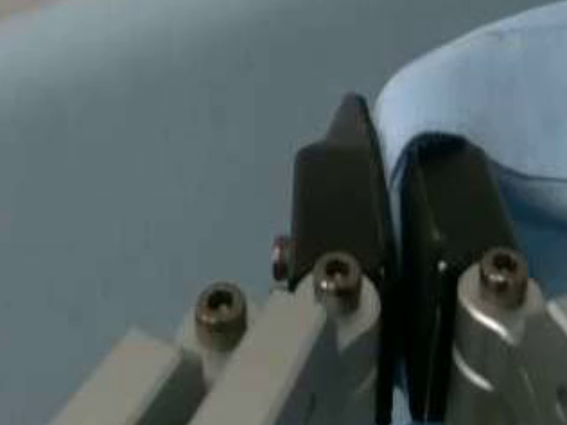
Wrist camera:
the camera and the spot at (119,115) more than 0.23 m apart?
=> Yep.
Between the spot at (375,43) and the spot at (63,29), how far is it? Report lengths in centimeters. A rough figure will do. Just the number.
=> 26
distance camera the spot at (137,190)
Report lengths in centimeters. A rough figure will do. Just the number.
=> 52
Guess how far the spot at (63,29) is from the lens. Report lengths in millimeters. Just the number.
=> 492
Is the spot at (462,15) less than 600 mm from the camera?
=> Yep.
